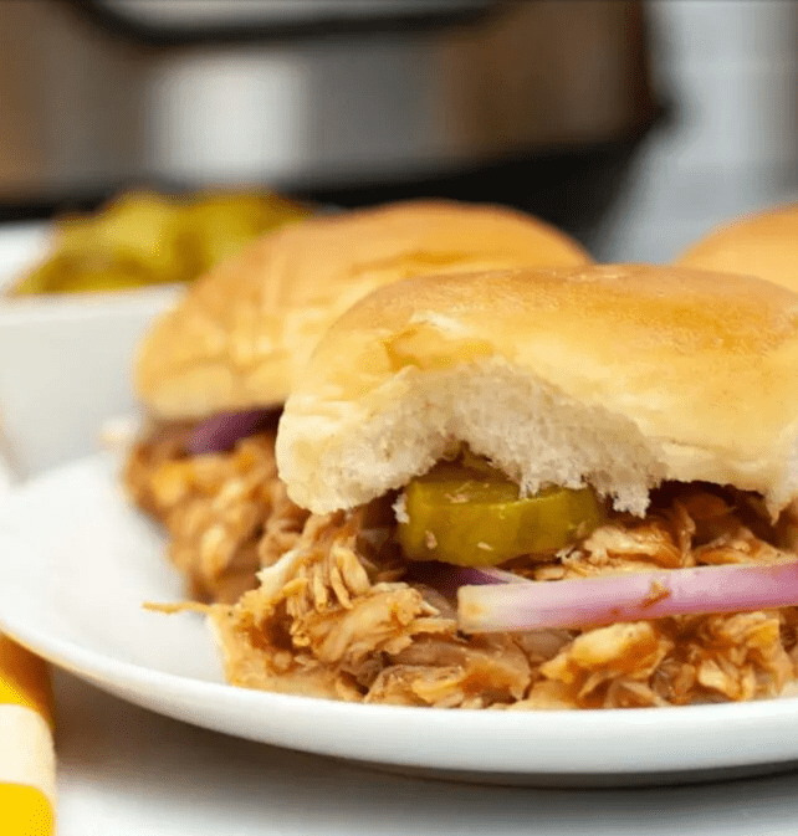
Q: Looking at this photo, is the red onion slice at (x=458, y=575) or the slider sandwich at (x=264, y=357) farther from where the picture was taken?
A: slider sandwich
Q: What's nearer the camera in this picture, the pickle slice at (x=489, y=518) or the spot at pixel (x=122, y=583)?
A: pickle slice at (x=489, y=518)
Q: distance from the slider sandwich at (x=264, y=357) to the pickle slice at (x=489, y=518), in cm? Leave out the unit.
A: 10
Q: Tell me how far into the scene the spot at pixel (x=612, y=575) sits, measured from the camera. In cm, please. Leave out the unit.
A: 30
